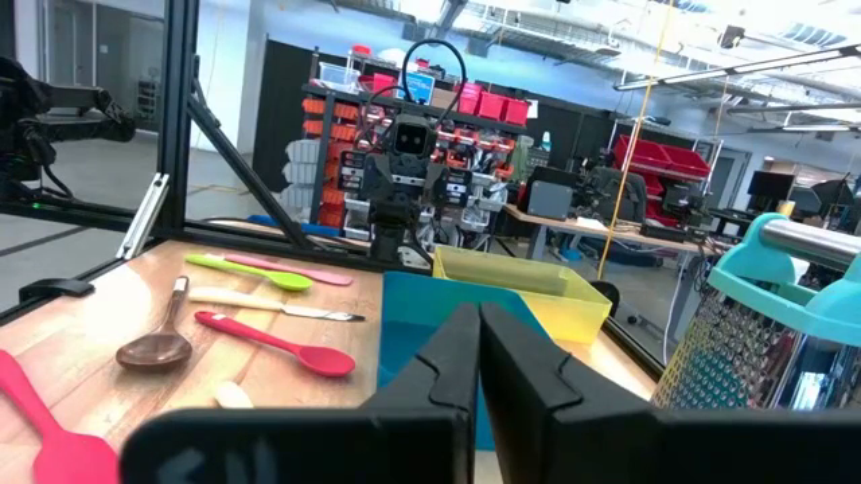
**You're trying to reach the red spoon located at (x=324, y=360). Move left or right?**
left

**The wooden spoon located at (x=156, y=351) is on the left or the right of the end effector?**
left

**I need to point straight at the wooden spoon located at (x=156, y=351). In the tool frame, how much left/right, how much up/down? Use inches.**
left: 10.1in / down: 6.6in

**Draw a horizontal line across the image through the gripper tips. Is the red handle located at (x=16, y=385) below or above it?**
below

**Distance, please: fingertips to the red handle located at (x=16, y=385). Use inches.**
15.9in

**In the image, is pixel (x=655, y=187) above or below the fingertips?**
above

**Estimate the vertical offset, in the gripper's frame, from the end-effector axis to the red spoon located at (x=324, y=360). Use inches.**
down: 8.1in

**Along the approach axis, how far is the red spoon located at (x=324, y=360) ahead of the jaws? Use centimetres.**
27.2cm

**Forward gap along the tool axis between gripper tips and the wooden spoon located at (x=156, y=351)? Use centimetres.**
23.0cm

